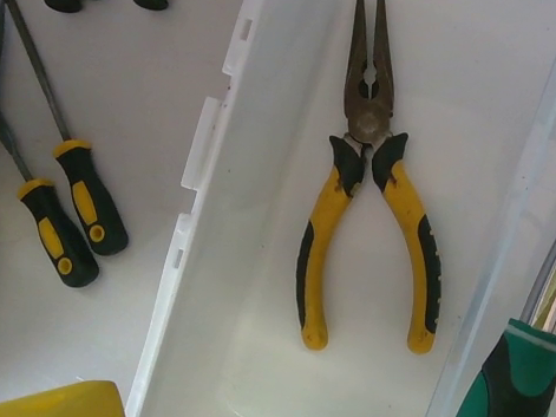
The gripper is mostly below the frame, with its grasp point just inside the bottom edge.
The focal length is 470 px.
Question: What lateral and vertical jog brings the TCP onto the line toward the pliers at [367, 104]? No need to be exact.
Answer: Right: 7 mm, up: 33 mm.

Question: How far away does the screwdriver at [100, 219] sit from the point where this was shot? No need to be exact.
Answer: 228 mm.

Question: Distance from the jaw tips to the pliers at [367, 104] along the approach axis? No need to be exact.
Answer: 143 mm.

Question: left/right distance from the fingertips to the screwdriver at [100, 219]
No need to be exact.
Answer: Left: 124 mm.

